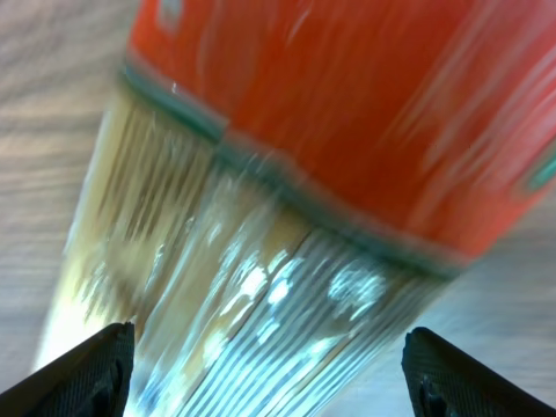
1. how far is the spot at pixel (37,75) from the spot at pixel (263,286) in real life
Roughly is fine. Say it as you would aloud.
eight centimetres
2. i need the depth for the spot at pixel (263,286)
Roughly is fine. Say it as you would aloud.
eleven centimetres
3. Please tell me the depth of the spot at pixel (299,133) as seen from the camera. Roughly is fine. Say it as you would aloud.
nine centimetres
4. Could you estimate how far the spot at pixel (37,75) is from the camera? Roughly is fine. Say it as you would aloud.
ten centimetres
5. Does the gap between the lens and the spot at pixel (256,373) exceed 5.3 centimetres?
yes
